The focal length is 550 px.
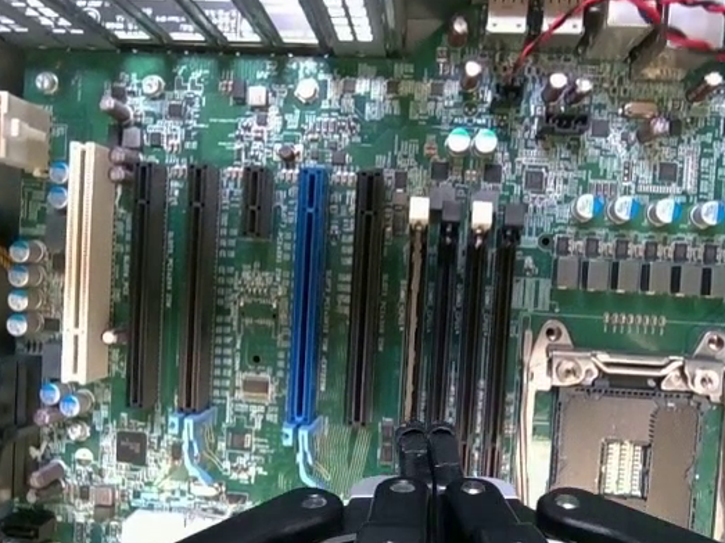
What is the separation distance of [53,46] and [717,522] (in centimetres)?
29.9

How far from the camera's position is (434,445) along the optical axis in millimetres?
141

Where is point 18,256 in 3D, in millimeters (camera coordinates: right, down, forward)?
(-126, -5, 204)

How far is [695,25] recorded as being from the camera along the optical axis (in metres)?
0.159

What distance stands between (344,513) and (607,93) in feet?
0.544

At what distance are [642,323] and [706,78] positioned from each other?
84 millimetres

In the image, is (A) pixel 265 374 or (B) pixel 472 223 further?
(A) pixel 265 374

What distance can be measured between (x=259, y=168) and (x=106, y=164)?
5.8 cm

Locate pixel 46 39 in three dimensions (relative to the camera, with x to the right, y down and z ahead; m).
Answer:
(-0.115, -0.085, 0.204)

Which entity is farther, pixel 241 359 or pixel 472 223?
pixel 241 359

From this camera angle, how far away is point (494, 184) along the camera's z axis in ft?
0.638

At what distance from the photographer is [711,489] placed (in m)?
0.184

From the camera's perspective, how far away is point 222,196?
0.205 m

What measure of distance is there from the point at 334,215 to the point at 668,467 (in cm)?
14.9

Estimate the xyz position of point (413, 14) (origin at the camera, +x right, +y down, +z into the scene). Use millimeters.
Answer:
(19, -93, 198)

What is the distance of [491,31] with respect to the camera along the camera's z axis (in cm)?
17.9

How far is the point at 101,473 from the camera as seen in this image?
21.1 cm

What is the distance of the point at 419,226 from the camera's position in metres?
0.182

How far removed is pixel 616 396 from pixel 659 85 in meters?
0.111

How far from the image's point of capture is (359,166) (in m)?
0.200

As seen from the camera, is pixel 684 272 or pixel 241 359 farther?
pixel 241 359
